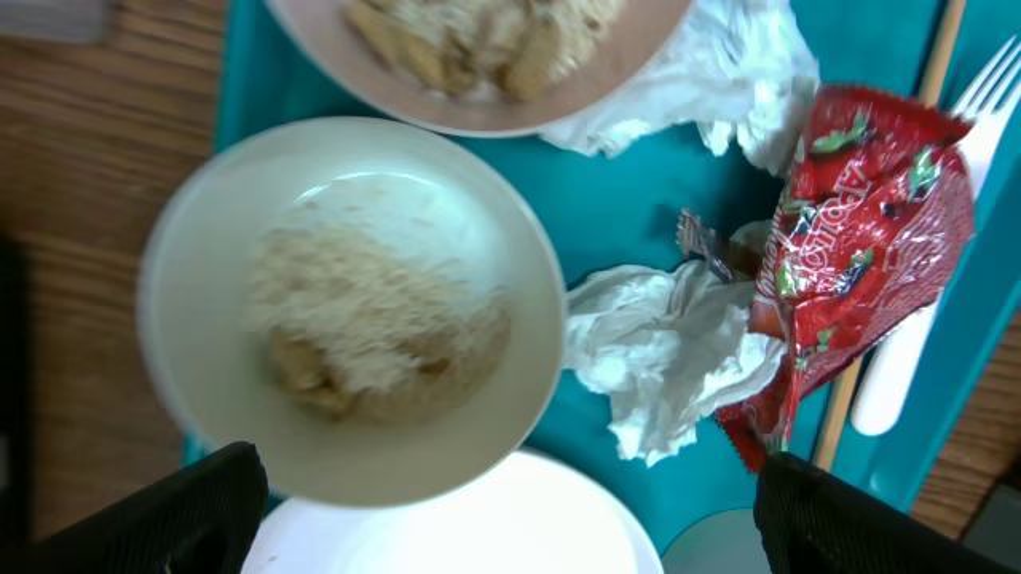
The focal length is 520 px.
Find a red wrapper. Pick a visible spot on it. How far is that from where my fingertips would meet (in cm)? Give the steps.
Where the fingertips would meet: pixel (506, 471), depth ≈ 9.5 cm
Red wrapper: pixel (854, 239), depth ≈ 15.2 cm
Forward = object depth − fingertip depth = 15.2 − 9.5 = 5.7 cm
Right of the fingertips ≈ 10.2 cm
Down from the fingertips ≈ -4.8 cm
Distance = √(forward² + right² + down²) = √(5.7² + 10.2² + (-4.8)²) = 12.6 cm
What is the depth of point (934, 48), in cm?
18.5
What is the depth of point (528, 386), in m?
0.171
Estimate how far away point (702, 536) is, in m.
0.234
